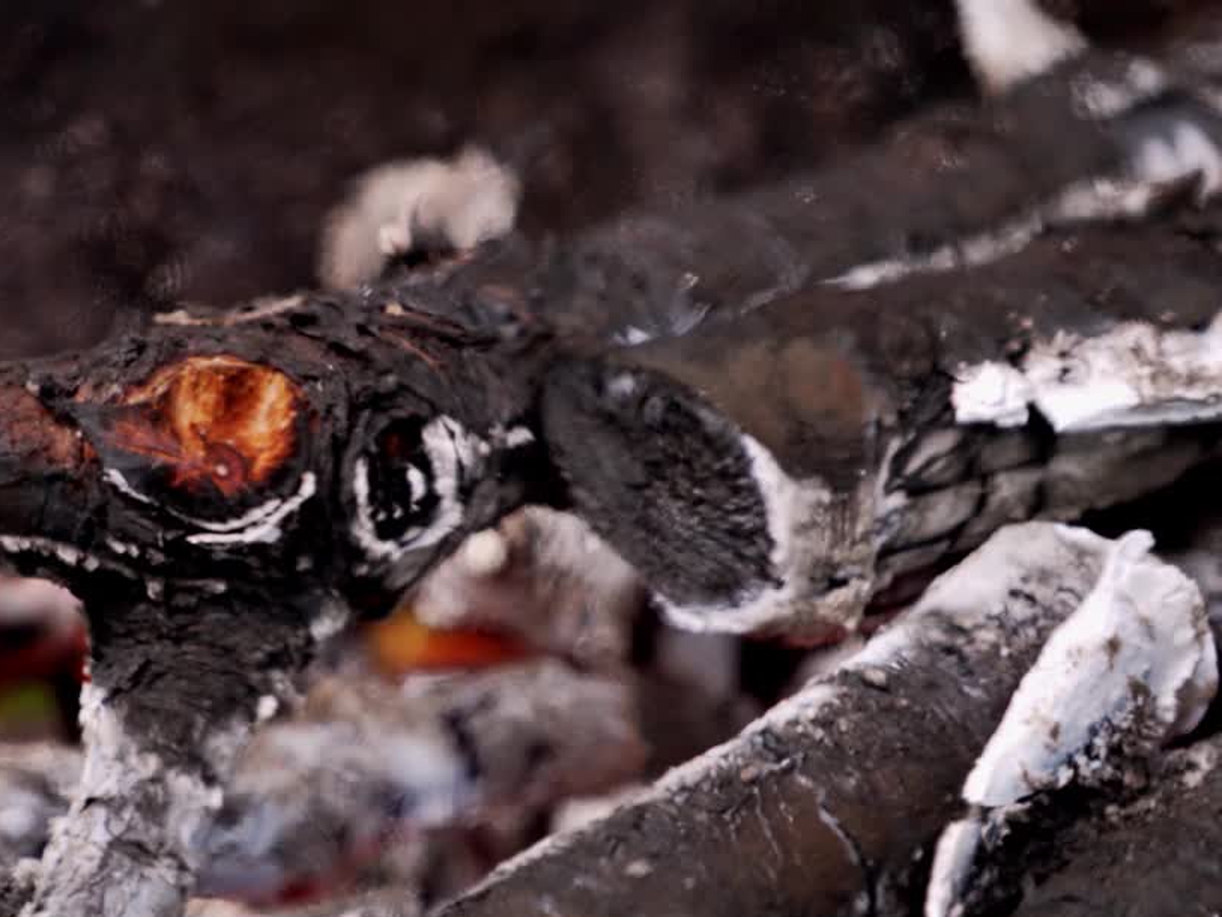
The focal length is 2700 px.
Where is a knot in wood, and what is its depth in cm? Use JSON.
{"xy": [212, 423], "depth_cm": 54.4}
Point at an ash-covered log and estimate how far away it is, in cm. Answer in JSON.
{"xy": [711, 872], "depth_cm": 50.6}
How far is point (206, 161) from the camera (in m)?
0.813
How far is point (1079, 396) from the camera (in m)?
0.600
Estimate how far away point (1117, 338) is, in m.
0.607
